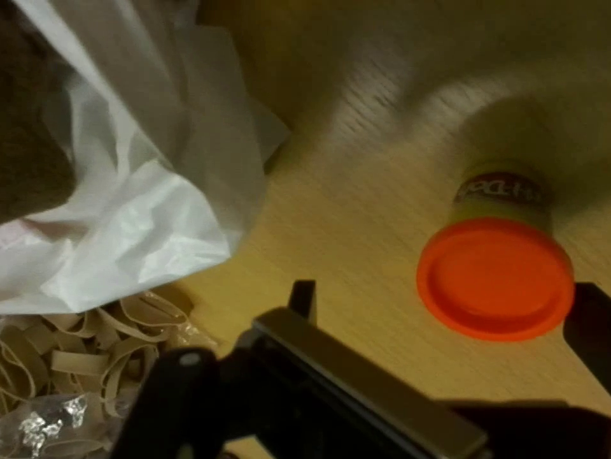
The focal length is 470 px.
narrower than 6 cm, the orange lid at 495,271? Write 1 for yes and 0 for no.
Answer: 1
Please report the distance between the lens and the orange lid at 495,271. Tell me briefly.
Answer: Roughly 14.7 cm from the viewpoint.
